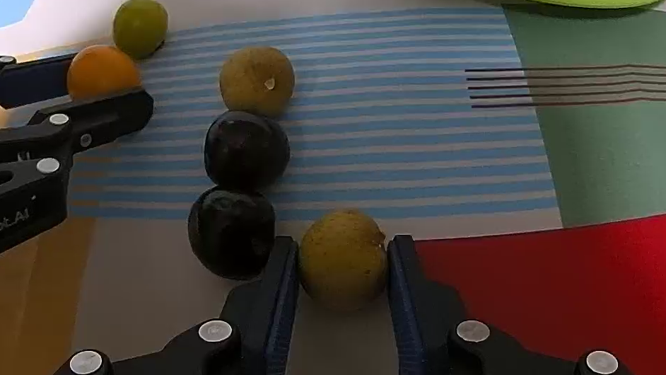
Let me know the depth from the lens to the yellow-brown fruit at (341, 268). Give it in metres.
0.10 metres

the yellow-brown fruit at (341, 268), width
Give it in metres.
0.02 metres

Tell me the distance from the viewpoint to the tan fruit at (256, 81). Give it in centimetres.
14 centimetres

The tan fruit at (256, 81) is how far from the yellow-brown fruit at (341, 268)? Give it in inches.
3 inches

